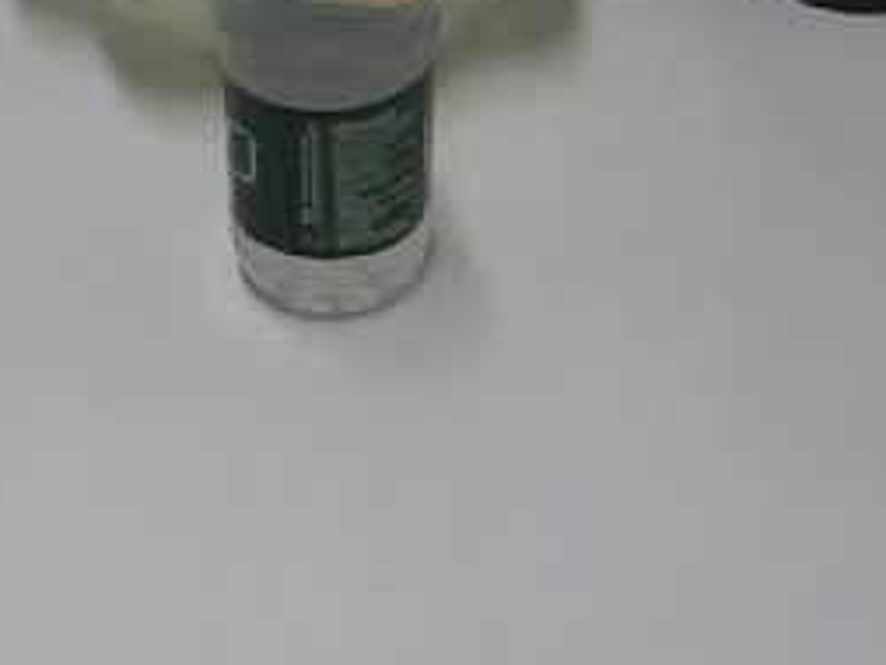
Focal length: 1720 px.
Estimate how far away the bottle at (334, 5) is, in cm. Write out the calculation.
Physical span ≈ 5.5 cm
Edges: (218, 5), (435, 5)
Span in the image = 435 - 218 = 217 px
Depth = focal length × physical span / span in the image = 1720 × 5.5 / 217 = 43.6 cm
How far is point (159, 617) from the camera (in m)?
0.428
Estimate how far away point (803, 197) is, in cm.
52.9
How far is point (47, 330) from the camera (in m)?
0.497
